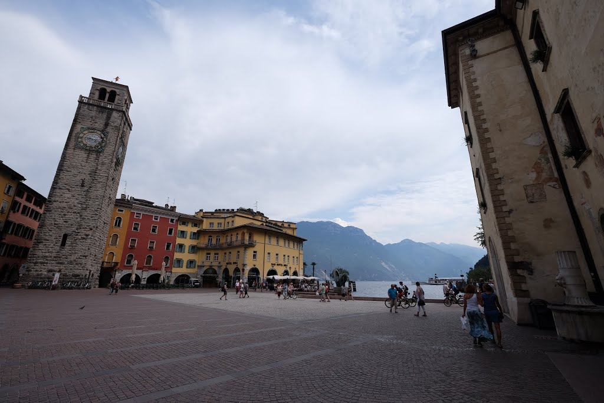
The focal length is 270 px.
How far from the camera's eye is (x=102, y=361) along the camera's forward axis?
5430 mm

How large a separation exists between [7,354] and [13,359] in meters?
0.54

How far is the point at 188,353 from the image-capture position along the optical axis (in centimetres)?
617

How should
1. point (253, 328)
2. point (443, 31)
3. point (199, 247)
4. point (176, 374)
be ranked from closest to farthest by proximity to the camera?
point (176, 374)
point (253, 328)
point (443, 31)
point (199, 247)

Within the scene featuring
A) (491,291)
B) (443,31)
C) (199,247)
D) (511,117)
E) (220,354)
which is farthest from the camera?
(199,247)

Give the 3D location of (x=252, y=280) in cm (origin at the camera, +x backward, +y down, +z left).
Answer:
(-4756, 1397, 871)

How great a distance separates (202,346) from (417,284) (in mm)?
10915

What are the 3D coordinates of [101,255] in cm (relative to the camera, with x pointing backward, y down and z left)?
(-3616, 721, 2699)

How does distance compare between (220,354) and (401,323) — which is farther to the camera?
(401,323)

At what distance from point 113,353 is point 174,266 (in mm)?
47748

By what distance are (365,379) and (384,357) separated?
157 centimetres

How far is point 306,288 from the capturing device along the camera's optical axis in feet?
123

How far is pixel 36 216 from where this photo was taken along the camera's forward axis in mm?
43531

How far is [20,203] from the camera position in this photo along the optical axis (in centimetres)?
3788

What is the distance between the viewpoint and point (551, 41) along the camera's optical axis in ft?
28.6

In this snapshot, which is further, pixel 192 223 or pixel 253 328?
pixel 192 223

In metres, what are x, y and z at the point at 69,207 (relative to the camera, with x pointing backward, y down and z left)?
(-32.97, 0.80, 28.52)

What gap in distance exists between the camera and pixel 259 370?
512 cm

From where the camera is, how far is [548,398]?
381 centimetres

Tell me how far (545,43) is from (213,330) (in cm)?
1541

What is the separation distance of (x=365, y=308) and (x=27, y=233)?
170ft

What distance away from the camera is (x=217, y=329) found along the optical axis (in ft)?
30.5

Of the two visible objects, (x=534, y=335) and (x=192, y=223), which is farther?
(x=192, y=223)
